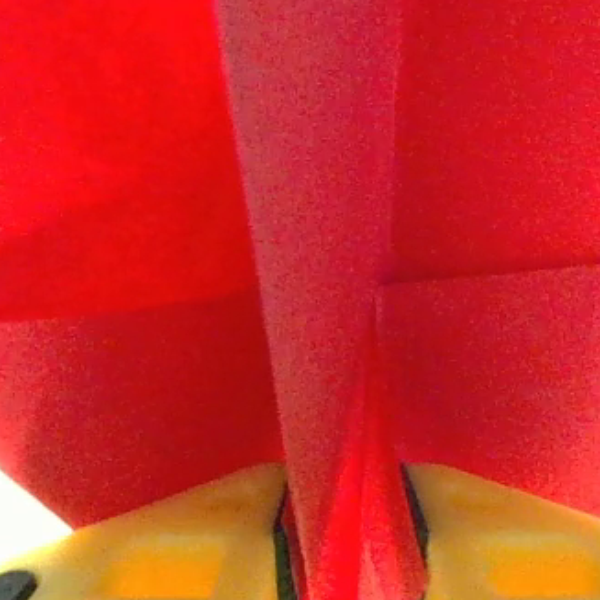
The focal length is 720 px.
Distance from the fingertips to the red paper at (333, 131): 49 mm.
